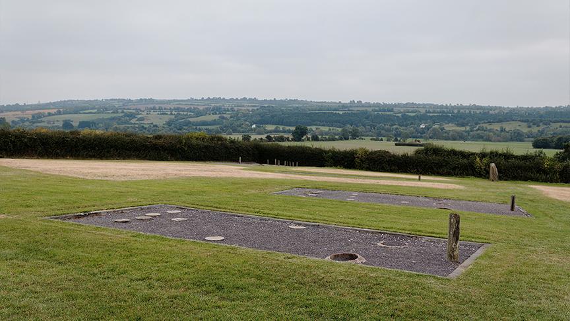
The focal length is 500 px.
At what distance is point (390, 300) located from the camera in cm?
590

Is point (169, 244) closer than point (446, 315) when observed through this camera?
No

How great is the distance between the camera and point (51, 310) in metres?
5.35

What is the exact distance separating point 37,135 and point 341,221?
2992 cm

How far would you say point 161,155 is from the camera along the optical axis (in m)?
40.3

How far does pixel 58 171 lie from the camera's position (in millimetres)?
22312

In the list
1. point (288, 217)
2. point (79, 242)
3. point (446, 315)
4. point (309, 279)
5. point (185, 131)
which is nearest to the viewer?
point (446, 315)

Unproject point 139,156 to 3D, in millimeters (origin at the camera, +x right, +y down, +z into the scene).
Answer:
(-11540, -340, 39406)

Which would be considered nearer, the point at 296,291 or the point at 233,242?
the point at 296,291

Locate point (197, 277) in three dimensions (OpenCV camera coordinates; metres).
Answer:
(-1.14, 1.53, 6.50)

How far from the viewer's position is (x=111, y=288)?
6043 millimetres

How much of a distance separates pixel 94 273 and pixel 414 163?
36747 millimetres

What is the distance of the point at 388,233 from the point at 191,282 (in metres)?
5.38

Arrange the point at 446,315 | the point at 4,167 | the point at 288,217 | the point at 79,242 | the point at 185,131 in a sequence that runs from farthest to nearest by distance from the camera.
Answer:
the point at 185,131
the point at 4,167
the point at 288,217
the point at 79,242
the point at 446,315

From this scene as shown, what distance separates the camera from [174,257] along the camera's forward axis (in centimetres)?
742

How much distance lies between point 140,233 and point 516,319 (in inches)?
257

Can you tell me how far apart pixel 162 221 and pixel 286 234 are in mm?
2950

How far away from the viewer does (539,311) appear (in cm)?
579

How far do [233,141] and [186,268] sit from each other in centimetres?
3934

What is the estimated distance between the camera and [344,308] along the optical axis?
5625 millimetres

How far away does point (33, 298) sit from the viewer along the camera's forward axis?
18.6 ft

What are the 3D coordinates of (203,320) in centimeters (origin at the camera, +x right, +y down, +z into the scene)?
(-86, 168, 523)

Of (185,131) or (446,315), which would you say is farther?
(185,131)
